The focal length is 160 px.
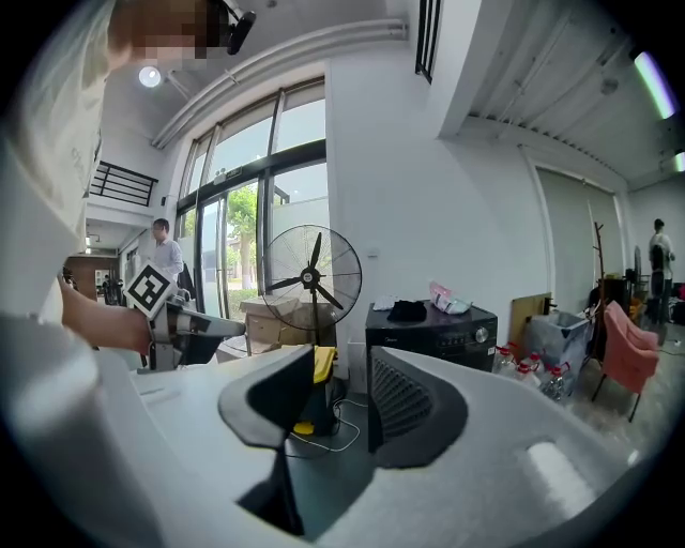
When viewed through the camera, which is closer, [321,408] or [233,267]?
[321,408]

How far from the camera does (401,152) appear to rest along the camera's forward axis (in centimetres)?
126.8

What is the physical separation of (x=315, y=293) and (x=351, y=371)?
2.332 feet

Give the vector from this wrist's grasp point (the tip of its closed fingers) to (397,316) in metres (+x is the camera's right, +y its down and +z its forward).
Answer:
(0.259, 0.160, 0.610)

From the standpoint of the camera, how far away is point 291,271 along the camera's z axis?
1.19 meters

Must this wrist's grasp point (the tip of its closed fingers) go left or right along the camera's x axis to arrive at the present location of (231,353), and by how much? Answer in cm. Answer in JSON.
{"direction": "left", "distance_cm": 84.9}

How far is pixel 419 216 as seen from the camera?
1268mm

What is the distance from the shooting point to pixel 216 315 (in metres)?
2.12

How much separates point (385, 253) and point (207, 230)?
2735mm

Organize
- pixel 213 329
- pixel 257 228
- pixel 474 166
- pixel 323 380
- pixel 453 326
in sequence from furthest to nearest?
1. pixel 257 228
2. pixel 474 166
3. pixel 323 380
4. pixel 453 326
5. pixel 213 329

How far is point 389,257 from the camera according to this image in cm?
133.3

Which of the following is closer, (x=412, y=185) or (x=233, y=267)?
(x=412, y=185)

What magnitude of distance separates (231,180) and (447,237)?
2839mm

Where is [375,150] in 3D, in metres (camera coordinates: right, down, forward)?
(0.301, -1.144, 1.317)

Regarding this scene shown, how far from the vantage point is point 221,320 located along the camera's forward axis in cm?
20.9

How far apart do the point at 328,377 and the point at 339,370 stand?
0.63 m

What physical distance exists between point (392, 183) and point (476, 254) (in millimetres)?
968

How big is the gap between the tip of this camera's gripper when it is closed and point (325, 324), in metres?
1.14

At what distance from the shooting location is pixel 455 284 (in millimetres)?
1209

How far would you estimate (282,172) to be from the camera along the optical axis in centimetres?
185.9

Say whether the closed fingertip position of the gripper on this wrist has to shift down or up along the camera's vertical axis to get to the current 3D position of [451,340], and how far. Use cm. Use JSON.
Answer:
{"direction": "down", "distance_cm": 22.7}

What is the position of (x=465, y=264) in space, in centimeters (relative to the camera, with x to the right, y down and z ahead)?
(103.6, -4.9, 119.1)

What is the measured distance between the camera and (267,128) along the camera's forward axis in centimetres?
189.9

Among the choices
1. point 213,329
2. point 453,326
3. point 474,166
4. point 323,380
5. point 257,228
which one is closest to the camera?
point 213,329

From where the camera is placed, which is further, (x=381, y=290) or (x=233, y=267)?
(x=233, y=267)

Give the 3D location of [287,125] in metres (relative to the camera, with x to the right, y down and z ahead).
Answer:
(-0.818, -2.119, 1.823)

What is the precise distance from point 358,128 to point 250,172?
1507mm
